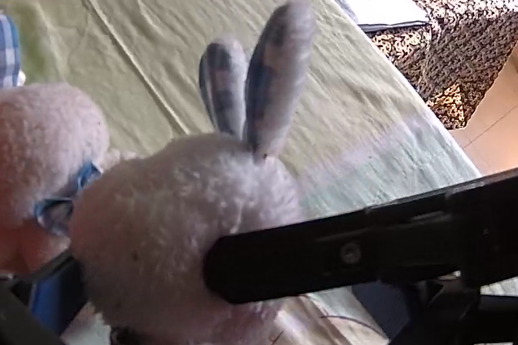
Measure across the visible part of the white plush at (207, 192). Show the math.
Actual size ≈ 5.7 cm
Endpoints: (91, 186), (298, 198)
Apparent size = sqrt((298 - 91)^2 + (198 - 186)^2) = 207 px
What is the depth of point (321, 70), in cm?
38.9
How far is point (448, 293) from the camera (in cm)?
9.3
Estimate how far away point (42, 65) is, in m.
0.309
